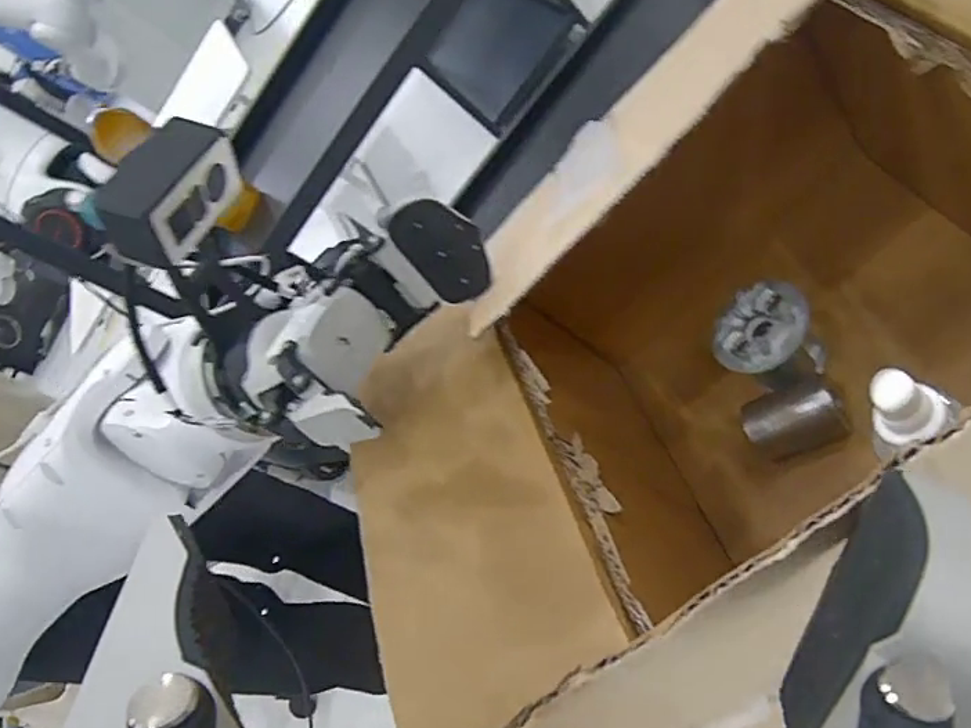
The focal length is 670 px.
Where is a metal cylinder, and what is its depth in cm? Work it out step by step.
Position in the image: (808, 417)
Edges: (746, 435), (843, 403)
Apparent span = √((843 - 746)² + (435 - 403)²) = 102 px
Physical span ≈ 5.7 cm
Distance = focal length × physical span / apparent span = 670 × 5.7 / 102 = 37.4 cm
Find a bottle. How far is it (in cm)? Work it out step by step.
Position in the image: (912, 411)
Edges: (872, 419), (939, 390)
Apparent span = √((939 - 872)² + (419 - 390)²) = 73 px
Physical span ≈ 2.8 cm
Distance = focal length × physical span / apparent span = 670 × 2.8 / 73 = 25.7 cm
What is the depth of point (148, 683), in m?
0.084
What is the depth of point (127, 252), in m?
0.294
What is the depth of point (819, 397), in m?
0.369
